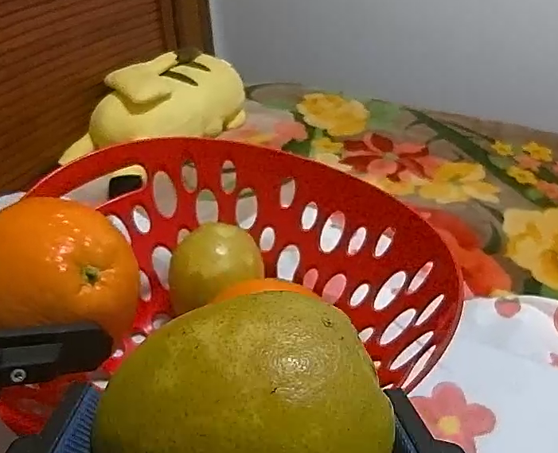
What's the distance from my viewpoint to the spot at 110,30? Use cm. Return JSON. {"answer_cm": 103.8}
is the spot at 419,139 nearer to camera compared to the spot at 165,249
Return JSON. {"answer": false}
Depth order question: does the spot at 404,242 come after the spot at 67,221 going away from the camera? Return JSON. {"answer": true}
190 cm — is the spot at 141,29 closer than that to the camera? Return JSON. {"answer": true}
Looking at this photo, what's the depth of the spot at 103,282? Use cm. Return JSON. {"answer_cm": 16.5}
Estimate how far the spot at 110,30 lies from the spot at 103,282 in the physical scene. Use cm. Return JSON. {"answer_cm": 105.0}
What distance is there between the spot at 419,139 and the spot at 141,29? Use cm. Return JSON. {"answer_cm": 74.2}
